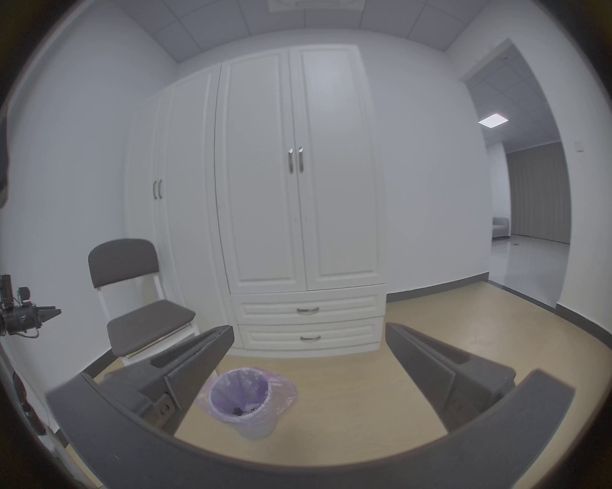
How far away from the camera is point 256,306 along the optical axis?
0.797m

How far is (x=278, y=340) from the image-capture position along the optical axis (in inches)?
32.78

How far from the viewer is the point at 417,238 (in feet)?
4.257

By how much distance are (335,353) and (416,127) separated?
193.2 cm

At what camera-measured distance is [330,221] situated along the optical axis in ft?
2.377

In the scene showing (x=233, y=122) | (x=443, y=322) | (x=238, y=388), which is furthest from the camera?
(x=443, y=322)

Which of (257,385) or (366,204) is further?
(366,204)

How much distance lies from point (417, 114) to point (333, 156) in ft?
4.374

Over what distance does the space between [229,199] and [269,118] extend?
1.406ft

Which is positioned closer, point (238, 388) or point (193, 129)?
point (238, 388)

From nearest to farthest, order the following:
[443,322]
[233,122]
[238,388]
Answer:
[238,388], [233,122], [443,322]

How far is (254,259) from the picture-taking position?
76.3 cm

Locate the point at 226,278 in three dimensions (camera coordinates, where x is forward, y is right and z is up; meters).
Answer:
(0.782, -0.404, -0.169)

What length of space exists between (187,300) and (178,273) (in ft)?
0.537

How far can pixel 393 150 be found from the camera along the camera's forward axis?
1.191 metres

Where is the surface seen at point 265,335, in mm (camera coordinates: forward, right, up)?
(830, -227, -503)

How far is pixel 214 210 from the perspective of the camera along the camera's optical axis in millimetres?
730

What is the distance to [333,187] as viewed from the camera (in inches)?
27.56

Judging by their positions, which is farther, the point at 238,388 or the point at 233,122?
the point at 233,122

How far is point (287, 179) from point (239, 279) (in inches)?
21.01

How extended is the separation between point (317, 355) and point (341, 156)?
41.59 inches

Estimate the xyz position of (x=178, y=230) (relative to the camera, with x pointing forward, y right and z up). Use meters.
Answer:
(0.750, -0.682, 0.074)

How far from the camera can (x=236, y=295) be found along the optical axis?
79.2cm
